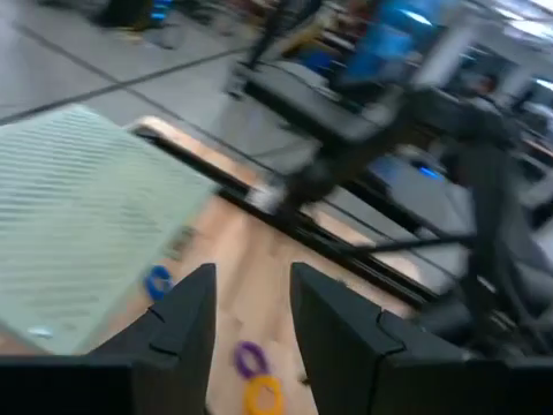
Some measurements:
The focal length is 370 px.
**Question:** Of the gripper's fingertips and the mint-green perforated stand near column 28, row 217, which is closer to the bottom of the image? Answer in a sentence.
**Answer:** The gripper's fingertips are nearer the bottom of the image than the mint-green perforated stand near column 28, row 217.

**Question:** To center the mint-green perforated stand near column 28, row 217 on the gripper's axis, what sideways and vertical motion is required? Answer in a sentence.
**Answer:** It's 18.3 centimeters to the left and 6.2 centimeters down in the gripper's frame.

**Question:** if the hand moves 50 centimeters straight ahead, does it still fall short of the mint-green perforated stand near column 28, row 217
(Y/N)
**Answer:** N

